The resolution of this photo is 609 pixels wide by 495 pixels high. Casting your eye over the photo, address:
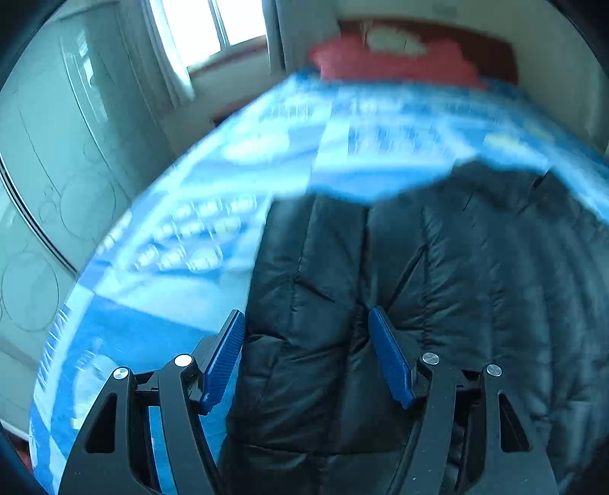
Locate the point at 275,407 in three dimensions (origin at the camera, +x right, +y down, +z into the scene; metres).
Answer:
(-0.016, 0.073, 0.095)

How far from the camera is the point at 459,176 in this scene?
0.601 ft

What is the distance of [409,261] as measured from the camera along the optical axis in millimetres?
139

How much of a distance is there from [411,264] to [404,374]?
0.085 meters

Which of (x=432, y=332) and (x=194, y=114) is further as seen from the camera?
(x=194, y=114)

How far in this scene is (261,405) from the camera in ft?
0.315

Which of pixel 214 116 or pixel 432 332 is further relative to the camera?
pixel 214 116

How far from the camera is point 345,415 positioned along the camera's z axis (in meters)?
0.095

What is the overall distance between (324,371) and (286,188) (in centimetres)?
20.8

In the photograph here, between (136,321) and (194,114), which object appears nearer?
(136,321)

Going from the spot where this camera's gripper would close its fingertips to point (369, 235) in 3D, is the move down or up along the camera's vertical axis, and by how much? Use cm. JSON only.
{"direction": "up", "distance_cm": 4.9}

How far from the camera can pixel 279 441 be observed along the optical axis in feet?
0.285

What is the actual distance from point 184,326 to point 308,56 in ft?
4.865

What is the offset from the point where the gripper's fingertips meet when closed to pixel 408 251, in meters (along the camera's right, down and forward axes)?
(0.066, -0.038, 0.013)

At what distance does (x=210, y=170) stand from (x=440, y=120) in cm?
45.3

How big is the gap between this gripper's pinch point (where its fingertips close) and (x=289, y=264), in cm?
3.2

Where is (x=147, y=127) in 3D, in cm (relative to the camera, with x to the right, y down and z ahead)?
(-140.5, -112.0, 145.2)

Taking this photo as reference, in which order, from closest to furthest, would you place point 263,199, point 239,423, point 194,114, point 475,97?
point 239,423
point 263,199
point 475,97
point 194,114

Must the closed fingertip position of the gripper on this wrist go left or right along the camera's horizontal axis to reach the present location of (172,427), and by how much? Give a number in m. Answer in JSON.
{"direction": "left", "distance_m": 0.035}

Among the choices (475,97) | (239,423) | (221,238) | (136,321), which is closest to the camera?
(239,423)

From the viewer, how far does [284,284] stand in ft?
0.420

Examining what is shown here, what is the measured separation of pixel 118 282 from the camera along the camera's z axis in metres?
0.203

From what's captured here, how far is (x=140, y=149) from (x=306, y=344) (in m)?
2.174

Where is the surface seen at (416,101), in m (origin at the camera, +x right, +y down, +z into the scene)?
(0.287, -0.406, 0.467)

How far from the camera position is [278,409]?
0.094 m

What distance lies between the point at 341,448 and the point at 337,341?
2.28 inches

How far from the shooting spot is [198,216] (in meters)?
0.254
